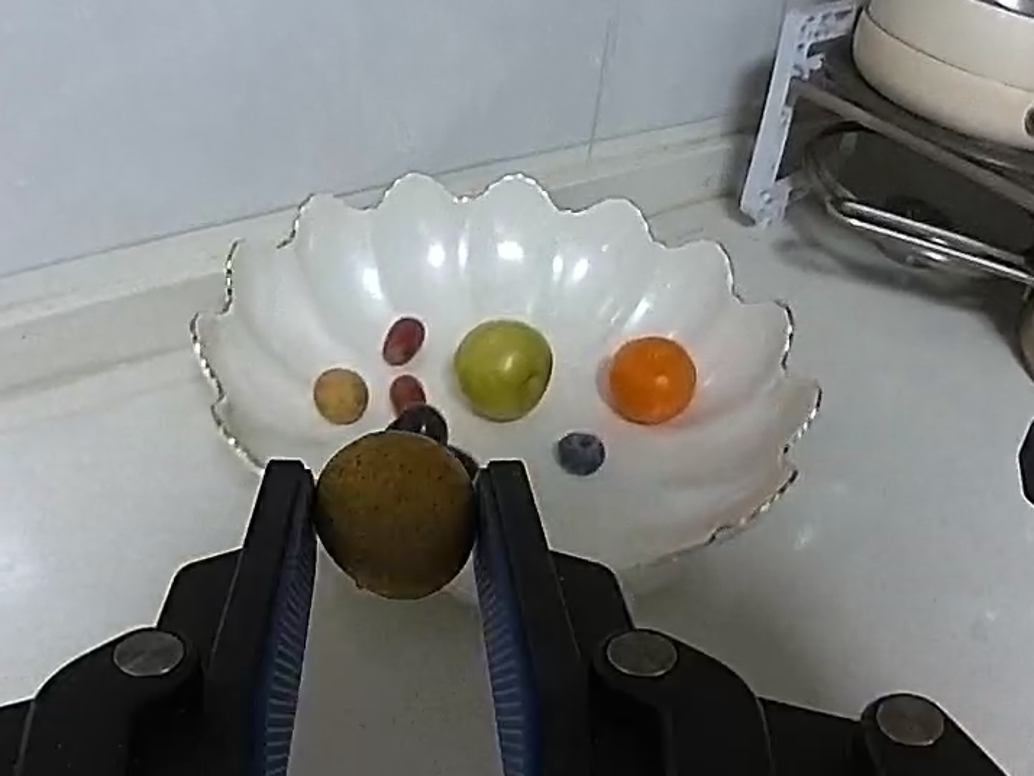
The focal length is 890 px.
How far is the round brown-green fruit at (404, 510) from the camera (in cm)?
12.1
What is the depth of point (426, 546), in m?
0.110
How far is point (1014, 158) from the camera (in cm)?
44.3
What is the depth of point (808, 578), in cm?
35.4
